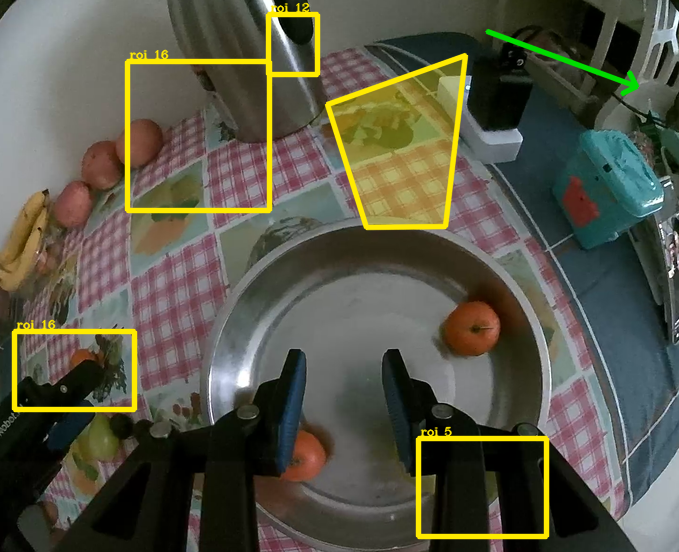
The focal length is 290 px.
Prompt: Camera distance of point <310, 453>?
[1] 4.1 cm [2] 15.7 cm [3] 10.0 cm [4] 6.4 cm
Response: 2

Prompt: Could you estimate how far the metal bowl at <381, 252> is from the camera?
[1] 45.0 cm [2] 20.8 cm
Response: 2

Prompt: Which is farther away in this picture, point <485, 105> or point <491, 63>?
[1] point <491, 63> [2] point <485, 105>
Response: 2

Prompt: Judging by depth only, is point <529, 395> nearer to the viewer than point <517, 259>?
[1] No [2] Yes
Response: 2

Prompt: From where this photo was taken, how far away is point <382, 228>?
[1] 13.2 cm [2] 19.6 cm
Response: 2

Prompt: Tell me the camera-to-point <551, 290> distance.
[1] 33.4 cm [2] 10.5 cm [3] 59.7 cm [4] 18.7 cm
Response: 4

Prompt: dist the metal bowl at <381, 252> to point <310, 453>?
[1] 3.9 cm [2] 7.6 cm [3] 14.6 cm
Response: 3

